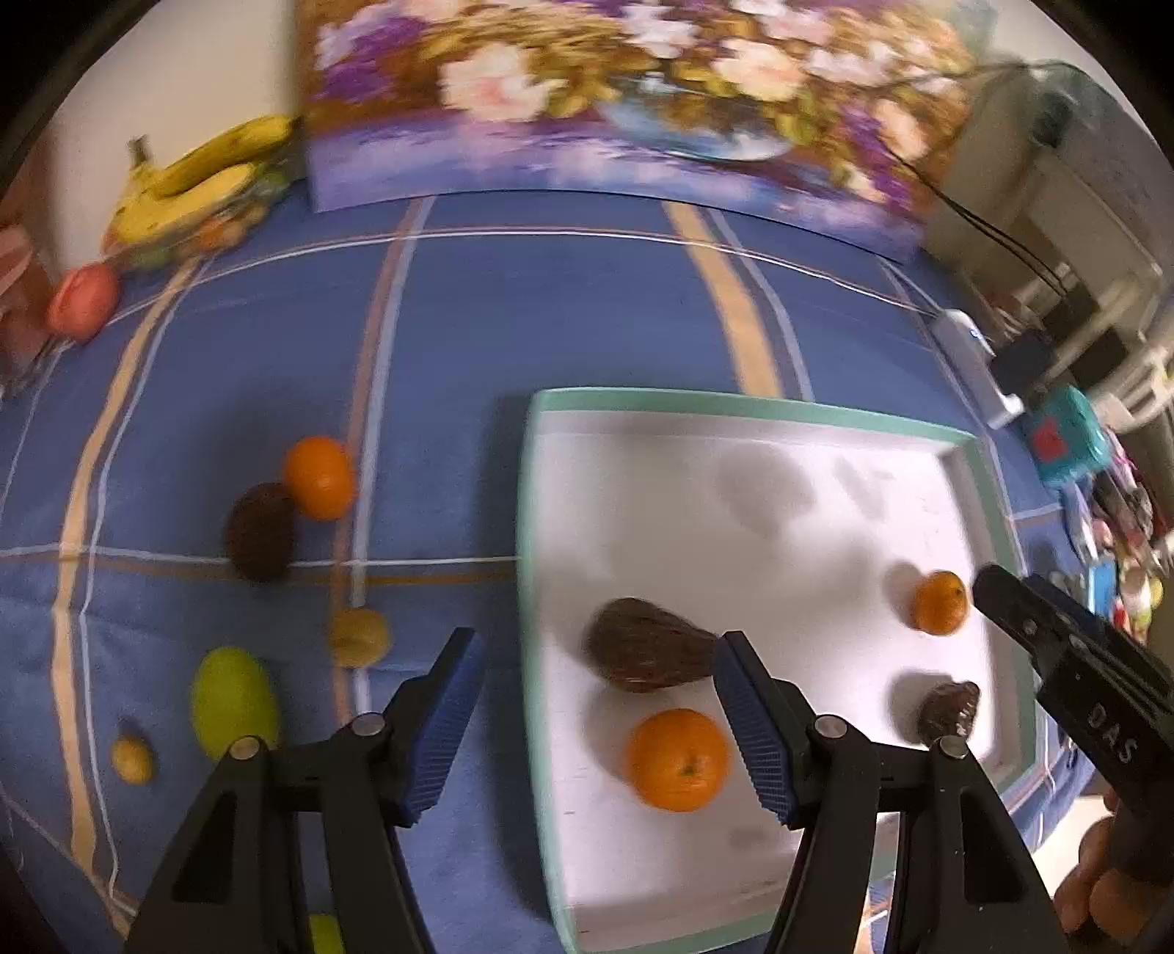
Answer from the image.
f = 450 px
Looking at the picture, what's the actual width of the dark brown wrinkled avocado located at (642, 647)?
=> Best guess: 3.1 centimetres.
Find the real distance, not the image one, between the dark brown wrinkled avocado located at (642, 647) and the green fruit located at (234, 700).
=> It comes to 15.1 centimetres.
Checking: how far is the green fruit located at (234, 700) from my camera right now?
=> The camera is 11.3 centimetres from the green fruit located at (234, 700).
